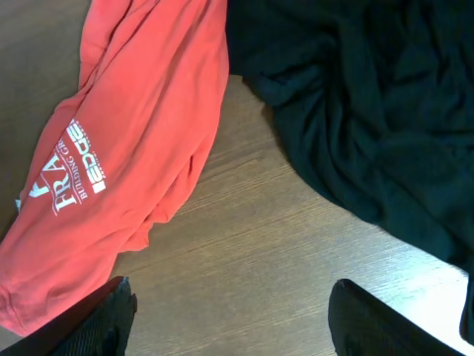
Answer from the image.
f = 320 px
fingertip plane to the cloth at pixel (128, 133): 27.9 centimeters
the cloth at pixel (128, 133) sideways correction: 11.7 centimeters to the left
